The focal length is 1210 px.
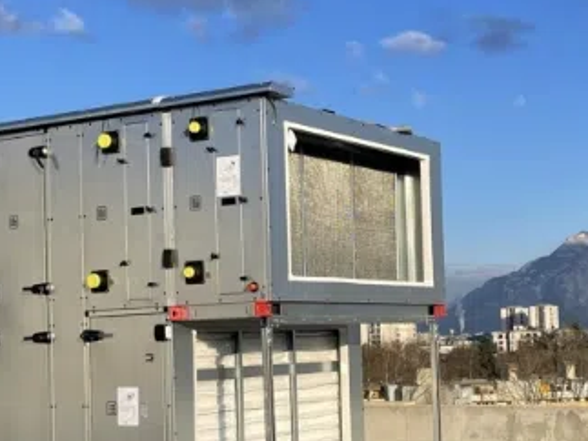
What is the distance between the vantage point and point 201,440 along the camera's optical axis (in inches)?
447

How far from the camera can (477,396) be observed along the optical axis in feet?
183

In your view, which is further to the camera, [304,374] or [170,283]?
[304,374]

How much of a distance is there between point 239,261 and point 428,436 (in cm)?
787

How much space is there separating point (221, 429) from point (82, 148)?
305 cm

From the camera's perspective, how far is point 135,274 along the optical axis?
11.4 metres

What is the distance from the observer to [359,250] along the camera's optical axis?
1264 centimetres

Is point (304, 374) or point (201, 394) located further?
point (304, 374)

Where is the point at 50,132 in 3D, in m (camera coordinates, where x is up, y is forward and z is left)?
(0.87, 12.14, 2.42)

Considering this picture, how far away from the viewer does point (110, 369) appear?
1145 cm

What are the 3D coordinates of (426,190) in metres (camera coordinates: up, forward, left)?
(0.34, 13.55, -1.49)

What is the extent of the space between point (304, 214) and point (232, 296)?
1.43 metres

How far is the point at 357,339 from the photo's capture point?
14.2m

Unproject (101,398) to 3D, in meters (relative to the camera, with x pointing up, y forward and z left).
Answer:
(-1.68, 11.48, 1.83)

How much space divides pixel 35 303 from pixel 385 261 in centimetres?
375

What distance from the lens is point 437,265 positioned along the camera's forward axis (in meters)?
13.7

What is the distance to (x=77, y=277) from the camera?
465 inches

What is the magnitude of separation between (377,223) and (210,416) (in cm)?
296

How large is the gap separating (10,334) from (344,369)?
4.01 m

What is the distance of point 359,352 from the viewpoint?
14.6 metres
